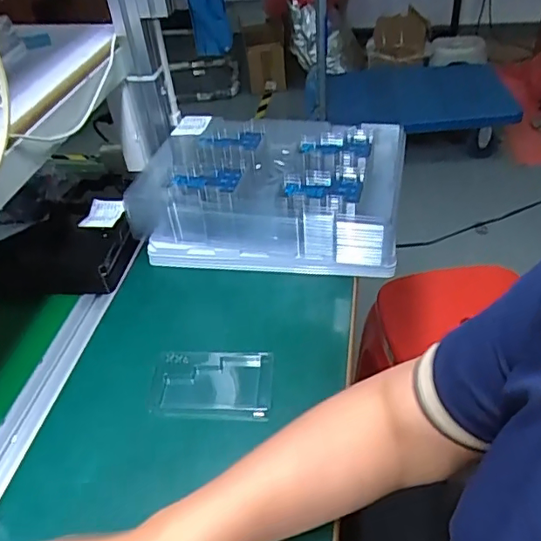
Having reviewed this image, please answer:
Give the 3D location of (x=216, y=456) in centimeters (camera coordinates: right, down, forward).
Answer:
(-5.1, 17.8, 50.7)

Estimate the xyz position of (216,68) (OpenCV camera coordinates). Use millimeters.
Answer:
(-258, -971, 2546)

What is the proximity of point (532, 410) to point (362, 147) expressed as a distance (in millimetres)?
493

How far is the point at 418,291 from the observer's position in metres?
0.961

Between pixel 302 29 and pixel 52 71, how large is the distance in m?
1.550

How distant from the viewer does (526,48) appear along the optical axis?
2.286 m

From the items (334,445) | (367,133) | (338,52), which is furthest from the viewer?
(338,52)

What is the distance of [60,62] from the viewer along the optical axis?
68.5 cm

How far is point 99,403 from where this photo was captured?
529 mm

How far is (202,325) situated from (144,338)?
0.073 meters

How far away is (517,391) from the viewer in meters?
0.294

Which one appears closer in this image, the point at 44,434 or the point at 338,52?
the point at 44,434

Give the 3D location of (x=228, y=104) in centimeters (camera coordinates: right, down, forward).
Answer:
(-20.2, -79.2, 252.5)

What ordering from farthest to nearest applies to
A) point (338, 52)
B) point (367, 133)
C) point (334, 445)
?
point (338, 52), point (367, 133), point (334, 445)

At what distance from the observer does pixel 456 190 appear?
6.117 ft

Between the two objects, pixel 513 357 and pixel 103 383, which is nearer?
pixel 513 357

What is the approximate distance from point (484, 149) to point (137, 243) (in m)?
1.595

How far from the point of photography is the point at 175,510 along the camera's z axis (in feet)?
1.186

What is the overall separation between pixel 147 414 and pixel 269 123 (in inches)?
17.02

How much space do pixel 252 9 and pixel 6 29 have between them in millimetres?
1779

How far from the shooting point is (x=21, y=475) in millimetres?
476

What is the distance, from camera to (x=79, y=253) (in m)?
0.667
